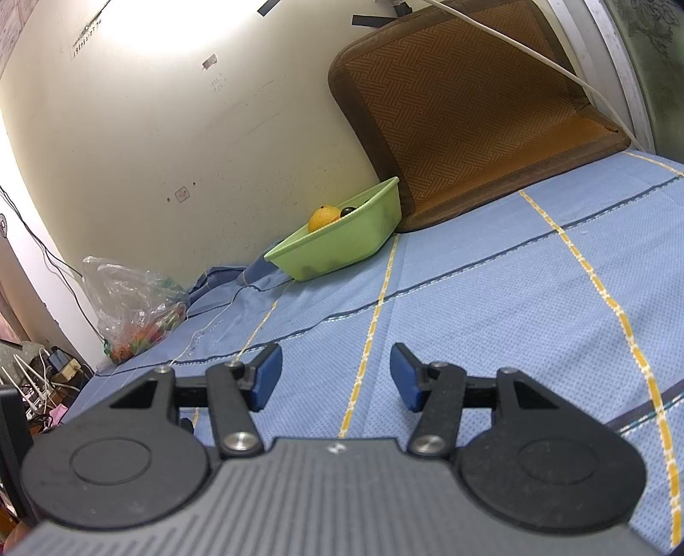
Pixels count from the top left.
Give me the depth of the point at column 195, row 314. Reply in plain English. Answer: The distance from the camera to the point at column 195, row 314 comes out to 59.0 cm.
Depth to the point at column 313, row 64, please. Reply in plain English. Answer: The camera depth at the point at column 313, row 64 is 40.8 cm.
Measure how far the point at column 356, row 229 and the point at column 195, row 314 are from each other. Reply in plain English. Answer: The distance separating the point at column 356, row 229 and the point at column 195, row 314 is roughly 41.4 cm.
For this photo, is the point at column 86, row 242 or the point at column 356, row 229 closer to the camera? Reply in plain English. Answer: Looking at the point at column 86, row 242 and the point at column 356, row 229, the camera sits closer to the point at column 356, row 229.
